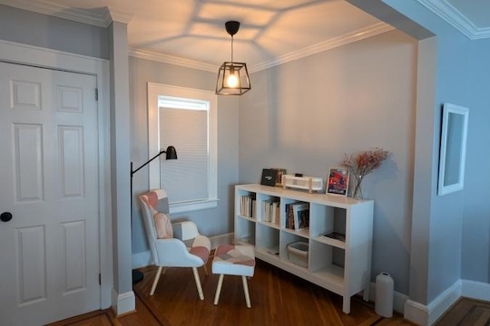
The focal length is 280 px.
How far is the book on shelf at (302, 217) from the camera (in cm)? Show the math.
Opposite edges: (300, 202), (301, 229)
True span ~ 26.1 cm
Apparent span = sqrt((301 - 300)**2 + (229 - 202)**2) = 27 px
Distance = focal length * true span / apparent span = 280 * 26.1 / 27 = 270.7 cm
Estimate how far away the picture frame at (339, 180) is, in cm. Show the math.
Opposite edges: (338, 167), (338, 195)
True span ~ 26.7 cm
Apparent span = 195 - 167 = 28 px
Distance = focal length * true span / apparent span = 280 * 26.7 / 28 = 267.0 cm
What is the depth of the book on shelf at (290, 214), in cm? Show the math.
Opposite edges: (289, 203), (290, 229)
True span ~ 25.9 cm
Apparent span = sqrt((290 - 289)**2 + (229 - 203)**2) = 26 px
Distance = focal length * true span / apparent span = 280 * 25.9 / 26 = 278.9 cm
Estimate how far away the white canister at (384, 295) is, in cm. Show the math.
Opposite edges: (385, 272), (383, 317)
True span ~ 36.2 cm
Apparent span = sqrt((385 - 383)**2 + (317 - 272)**2) = 45 px
Distance = focal length * true span / apparent span = 280 * 36.2 / 45 = 225.2 cm
